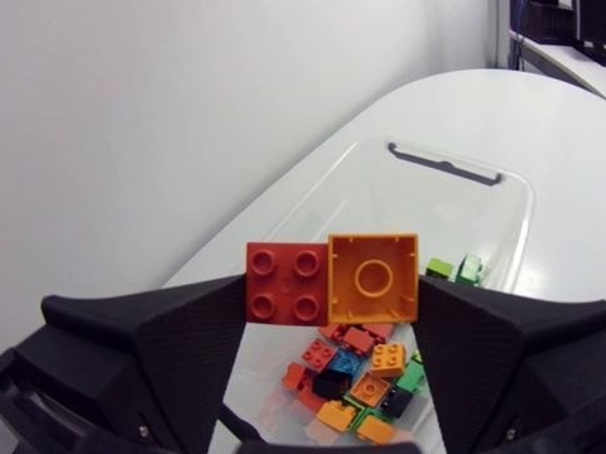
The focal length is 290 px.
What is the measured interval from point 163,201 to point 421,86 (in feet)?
2.234

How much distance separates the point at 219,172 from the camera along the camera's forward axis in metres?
0.482

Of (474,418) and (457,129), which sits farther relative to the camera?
(457,129)

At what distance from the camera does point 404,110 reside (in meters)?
0.601

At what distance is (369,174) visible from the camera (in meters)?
0.300

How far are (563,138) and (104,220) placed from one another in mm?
890

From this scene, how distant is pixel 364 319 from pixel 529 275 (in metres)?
0.344

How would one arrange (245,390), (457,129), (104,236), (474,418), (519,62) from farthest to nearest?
(519,62) > (457,129) > (104,236) > (245,390) > (474,418)

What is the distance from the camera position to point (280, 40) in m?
0.428

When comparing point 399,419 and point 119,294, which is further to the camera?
point 119,294

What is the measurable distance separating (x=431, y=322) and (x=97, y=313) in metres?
0.095

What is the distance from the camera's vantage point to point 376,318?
3.84 inches

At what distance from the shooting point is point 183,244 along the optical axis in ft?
1.620

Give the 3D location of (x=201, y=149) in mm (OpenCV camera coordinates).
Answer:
(-169, -125, 439)

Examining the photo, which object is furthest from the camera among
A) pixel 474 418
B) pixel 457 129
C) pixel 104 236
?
pixel 457 129

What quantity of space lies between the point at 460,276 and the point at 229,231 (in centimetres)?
39.1

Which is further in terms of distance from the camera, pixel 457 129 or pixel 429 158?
pixel 457 129

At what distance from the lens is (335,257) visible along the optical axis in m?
0.100

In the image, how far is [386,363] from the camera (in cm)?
25.6

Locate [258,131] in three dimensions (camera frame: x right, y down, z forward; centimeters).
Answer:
(-8.4, -17.2, 49.9)

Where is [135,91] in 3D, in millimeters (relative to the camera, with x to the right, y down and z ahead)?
(-240, -183, 319)

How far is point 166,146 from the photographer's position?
393 millimetres

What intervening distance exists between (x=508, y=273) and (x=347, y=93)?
22.27 inches
